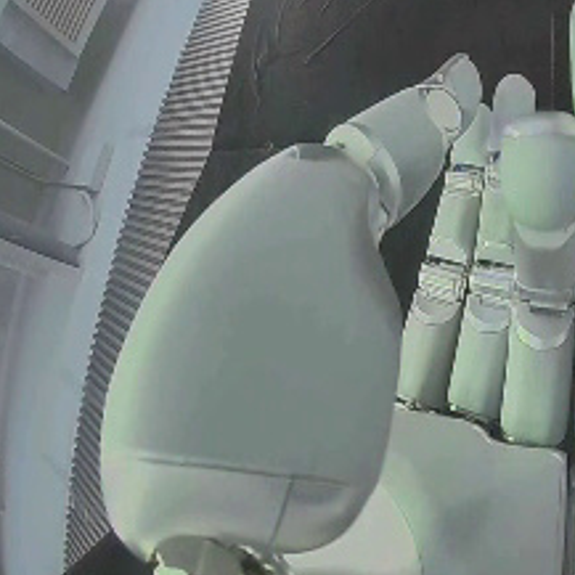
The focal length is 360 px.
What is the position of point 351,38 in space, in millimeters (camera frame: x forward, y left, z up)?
(908, -162, 563)

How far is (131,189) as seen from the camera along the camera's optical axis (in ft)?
4.497

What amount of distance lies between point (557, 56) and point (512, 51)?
0.105 metres

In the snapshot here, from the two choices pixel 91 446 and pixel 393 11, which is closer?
pixel 393 11

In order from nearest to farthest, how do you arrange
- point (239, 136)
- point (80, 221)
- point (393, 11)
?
1. point (393, 11)
2. point (239, 136)
3. point (80, 221)

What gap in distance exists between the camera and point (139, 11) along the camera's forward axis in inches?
70.16

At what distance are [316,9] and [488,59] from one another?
61.8 centimetres

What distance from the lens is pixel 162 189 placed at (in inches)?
50.18

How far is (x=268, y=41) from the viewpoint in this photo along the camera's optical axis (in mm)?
1133

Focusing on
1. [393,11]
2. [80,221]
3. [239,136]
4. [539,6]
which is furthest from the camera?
[80,221]

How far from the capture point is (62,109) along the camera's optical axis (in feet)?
5.411

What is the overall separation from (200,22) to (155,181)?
650 mm

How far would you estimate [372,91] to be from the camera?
32.58 inches

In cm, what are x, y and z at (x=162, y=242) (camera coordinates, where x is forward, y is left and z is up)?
(120.0, 42.0, 10.9)

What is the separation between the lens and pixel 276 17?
1141 millimetres

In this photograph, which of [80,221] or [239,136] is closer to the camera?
[239,136]

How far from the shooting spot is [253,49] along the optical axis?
1.174 metres

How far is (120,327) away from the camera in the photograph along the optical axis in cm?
122.5

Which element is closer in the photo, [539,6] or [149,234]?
[539,6]

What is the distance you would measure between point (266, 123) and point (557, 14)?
833mm

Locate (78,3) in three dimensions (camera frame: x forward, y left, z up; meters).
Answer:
(1.536, 1.178, 1.094)

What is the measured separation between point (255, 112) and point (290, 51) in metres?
0.194

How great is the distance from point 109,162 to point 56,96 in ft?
1.766
